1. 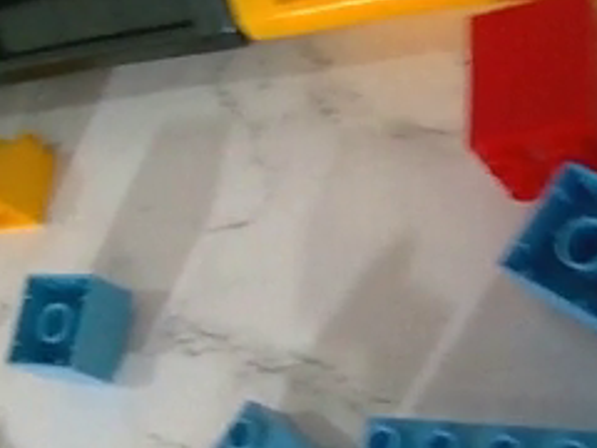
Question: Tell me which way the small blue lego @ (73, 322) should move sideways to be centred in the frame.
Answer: Right.

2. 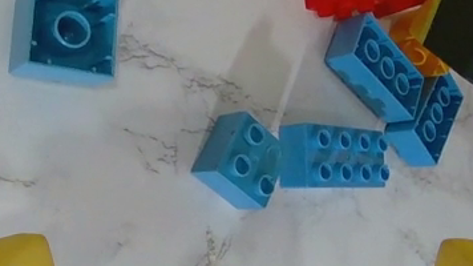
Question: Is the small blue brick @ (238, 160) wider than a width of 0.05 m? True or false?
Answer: False.

